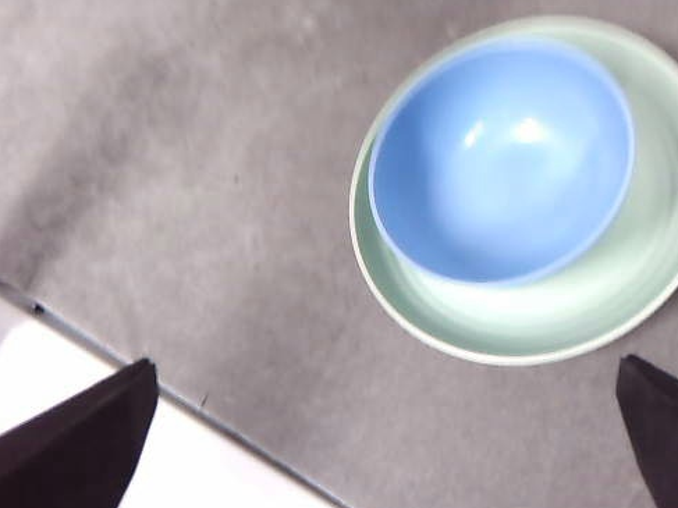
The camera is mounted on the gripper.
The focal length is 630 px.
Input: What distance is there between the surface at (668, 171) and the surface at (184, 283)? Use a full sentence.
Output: The straight-line distance between the surface at (668, 171) and the surface at (184, 283) is 32.3 cm.
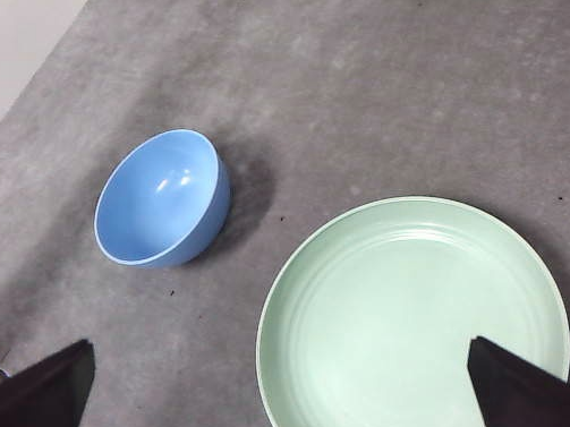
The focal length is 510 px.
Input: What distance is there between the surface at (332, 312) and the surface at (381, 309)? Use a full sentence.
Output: The straight-line distance between the surface at (332, 312) and the surface at (381, 309) is 3.6 cm.
